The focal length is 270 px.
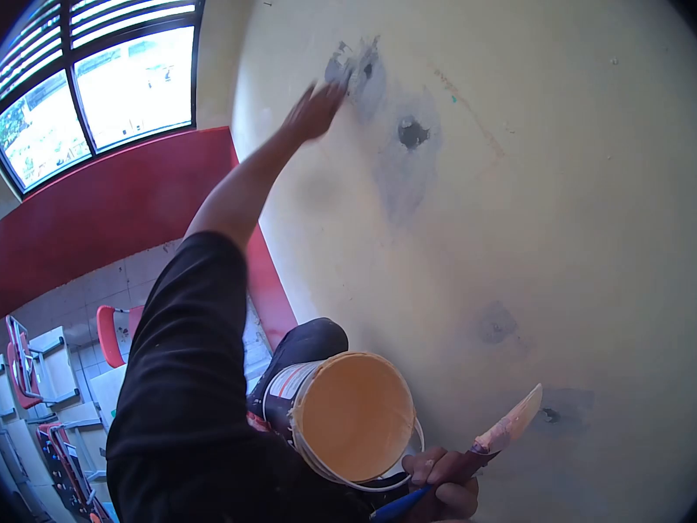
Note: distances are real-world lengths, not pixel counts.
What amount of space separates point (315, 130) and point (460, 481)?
547 mm

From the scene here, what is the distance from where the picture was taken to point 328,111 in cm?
44.4

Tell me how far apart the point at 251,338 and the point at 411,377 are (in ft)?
5.79

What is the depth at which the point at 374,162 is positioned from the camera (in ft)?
1.47

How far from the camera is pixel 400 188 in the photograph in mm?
415

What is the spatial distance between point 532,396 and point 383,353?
43.2 centimetres

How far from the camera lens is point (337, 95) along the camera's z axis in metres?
0.45

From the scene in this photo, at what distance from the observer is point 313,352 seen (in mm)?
476

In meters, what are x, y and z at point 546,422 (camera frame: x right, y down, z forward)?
(0.282, 0.230, 0.251)

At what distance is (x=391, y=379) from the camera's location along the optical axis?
0.36 meters

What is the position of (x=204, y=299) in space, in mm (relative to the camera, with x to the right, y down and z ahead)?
(-117, 30, 193)

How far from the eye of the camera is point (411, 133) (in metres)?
0.36

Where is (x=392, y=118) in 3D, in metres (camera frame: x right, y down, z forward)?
(0.069, -0.228, 0.380)

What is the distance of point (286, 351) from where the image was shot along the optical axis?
0.50 meters

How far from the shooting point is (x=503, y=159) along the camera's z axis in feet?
0.83
